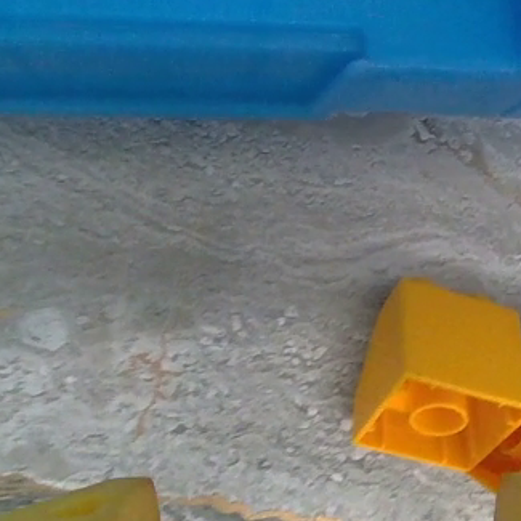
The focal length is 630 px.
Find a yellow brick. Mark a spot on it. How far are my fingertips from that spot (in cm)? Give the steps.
Where the fingertips would meet: pixel (324, 511), depth: about 9.3 cm
Yellow brick: pixel (444, 387), depth: about 13.3 cm
Forward = object depth - fingertip depth = 13.3 - 9.3 = 4.0 cm
Right of the fingertips: about 2.6 cm
Down from the fingertips: about -1.1 cm
Distance = sqrt(forward^2 + right^2 + down^2) = sqrt(4.0^2 + 2.6^2 + (-1.1)^2) = 4.9 cm
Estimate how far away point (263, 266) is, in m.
0.16
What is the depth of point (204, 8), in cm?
10.1
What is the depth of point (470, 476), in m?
0.17
